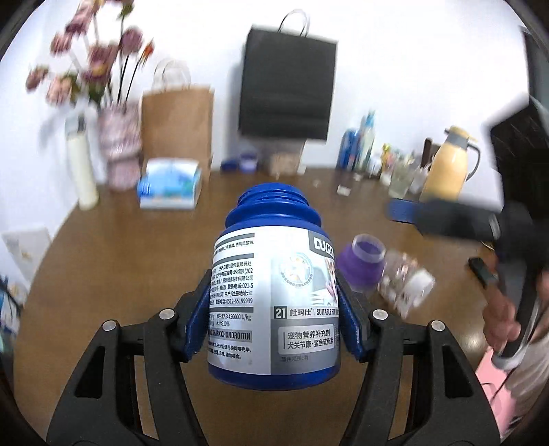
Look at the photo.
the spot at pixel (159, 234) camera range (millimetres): 347
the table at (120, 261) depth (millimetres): 274
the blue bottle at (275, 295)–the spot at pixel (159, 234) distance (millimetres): 341
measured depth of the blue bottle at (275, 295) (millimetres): 75
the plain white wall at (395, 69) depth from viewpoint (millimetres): 644
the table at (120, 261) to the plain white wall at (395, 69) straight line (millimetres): 1135
